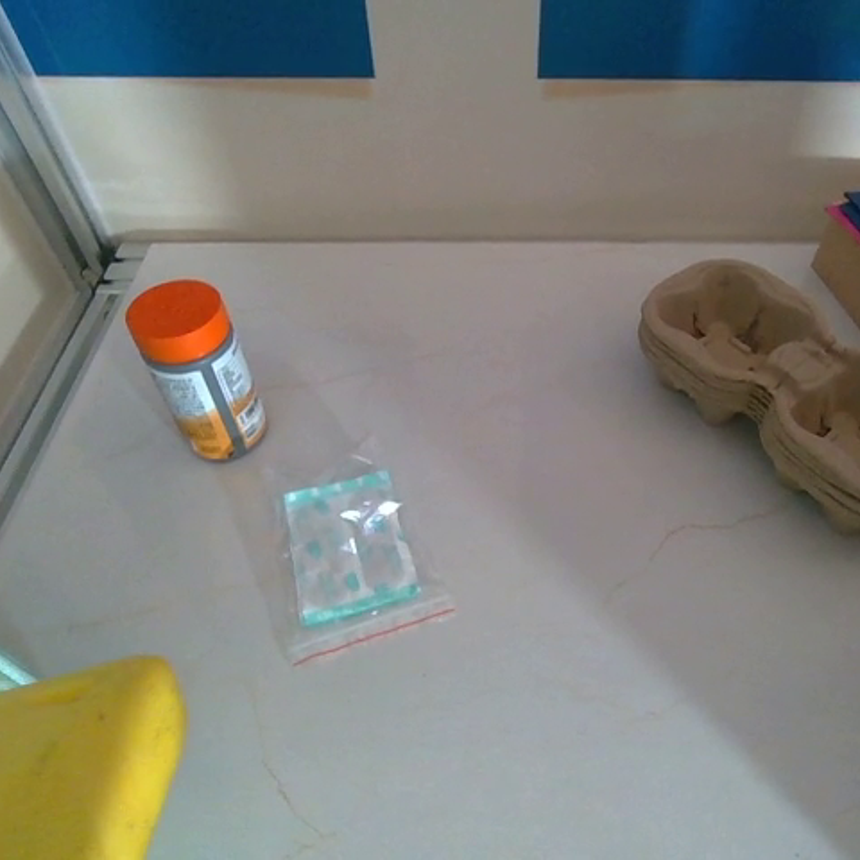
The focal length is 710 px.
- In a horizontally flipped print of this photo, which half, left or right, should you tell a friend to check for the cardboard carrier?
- Left.
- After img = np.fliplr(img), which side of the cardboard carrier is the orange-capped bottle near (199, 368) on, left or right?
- Right.
